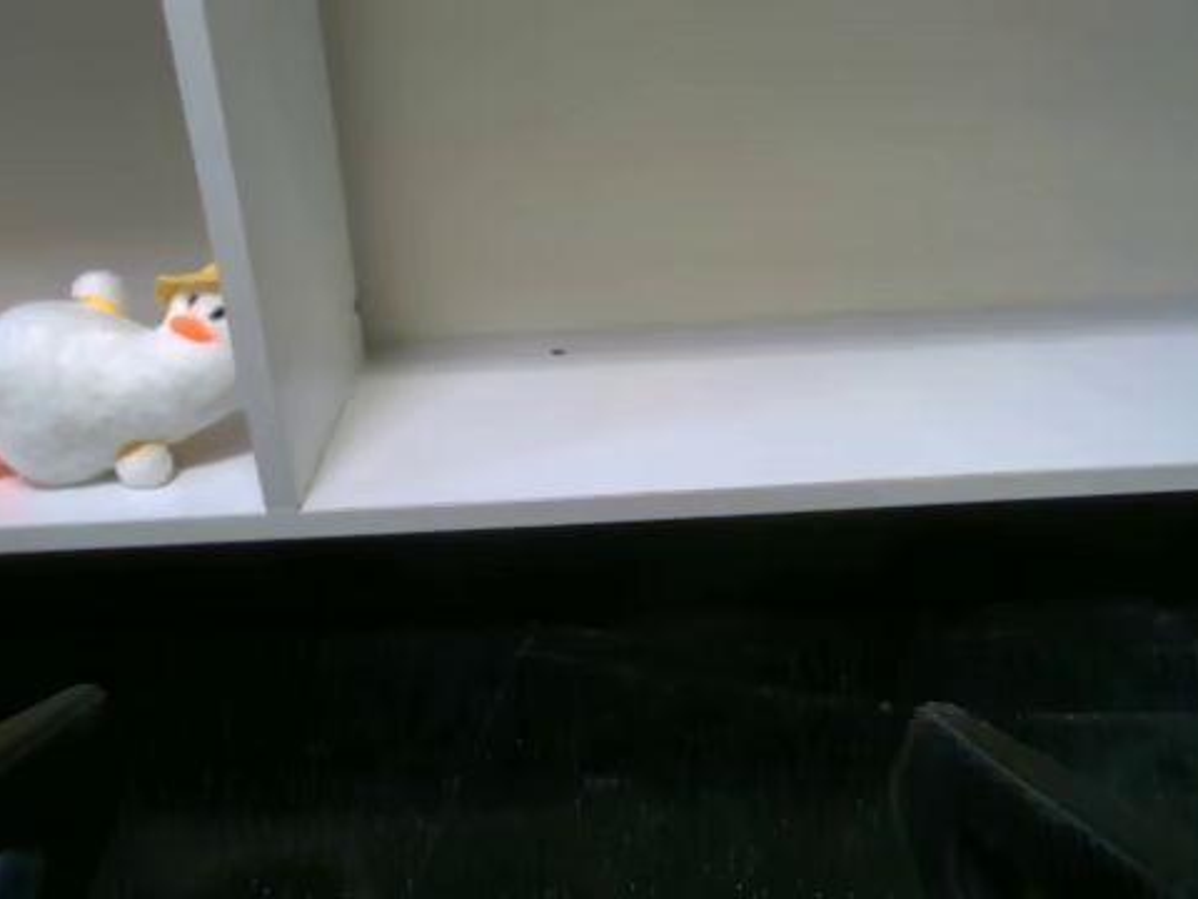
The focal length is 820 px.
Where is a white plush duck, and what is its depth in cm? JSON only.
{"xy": [96, 388], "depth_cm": 31.4}
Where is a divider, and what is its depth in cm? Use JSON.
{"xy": [245, 41], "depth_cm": 28.0}
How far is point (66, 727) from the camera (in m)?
0.083
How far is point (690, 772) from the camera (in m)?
0.303
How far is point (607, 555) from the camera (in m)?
0.420
